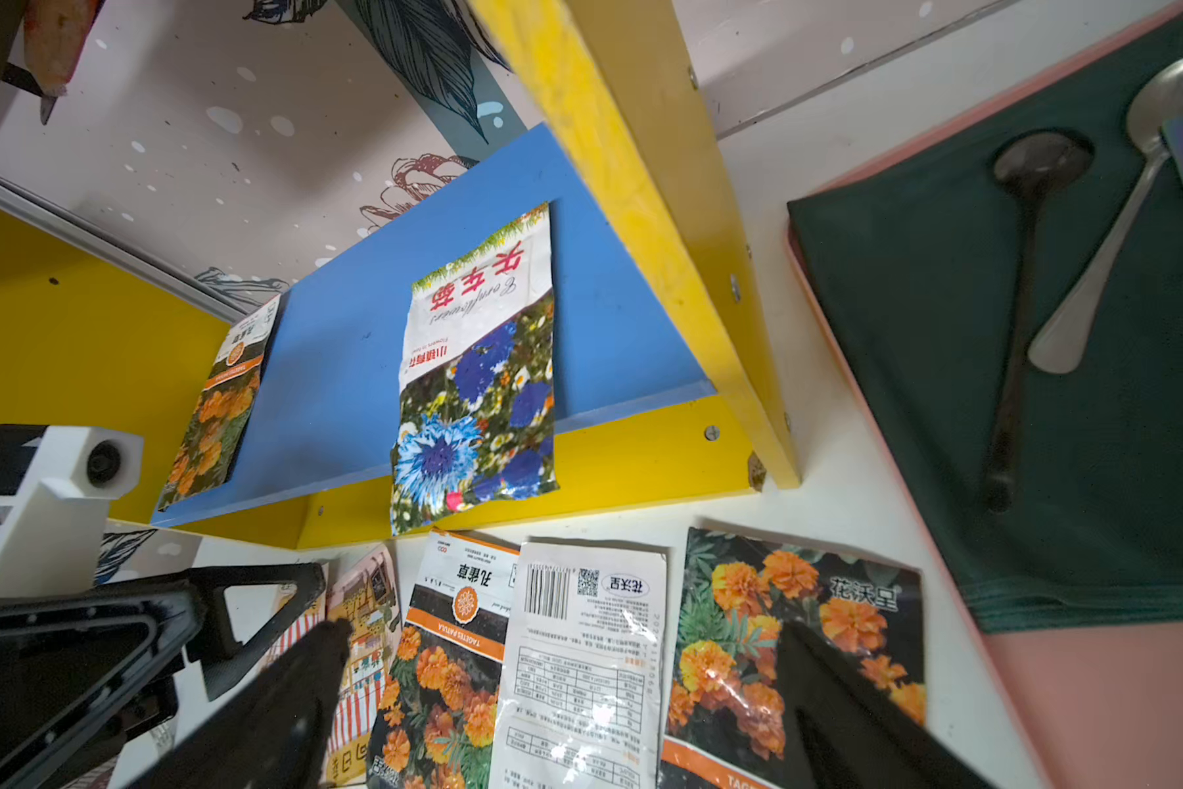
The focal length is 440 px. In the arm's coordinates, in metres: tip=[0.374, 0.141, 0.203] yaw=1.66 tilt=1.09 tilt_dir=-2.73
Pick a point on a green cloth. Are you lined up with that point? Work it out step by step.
Green cloth: pixel (947, 395)
Going straight down, the gripper lands at: (743, 664)
Offset right in the image ≈ 0.125 m
Offset up in the image ≈ 0.111 m
Image right, in the arm's axes = (cos(yaw), sin(yaw)) = (cos(1.66), sin(1.66)) = (-0.089, 0.996)
Image up, in the arm's axes = (-sin(yaw), cos(yaw)) = (-0.996, -0.089)
Move = offset right · image right + offset up · image up = 0.125 · (-0.089, 0.996) + 0.111 · (-0.996, -0.089) = (-0.122, 0.115) m
New position = tip + move = (0.374, 0.141) + (-0.122, 0.115) = (0.252, 0.256) m
Distance to move = √((-0.122)² + 0.115²) = 0.168 m
Lined up (within 0.02 m)? 0.168 ≥ 0.02, so no
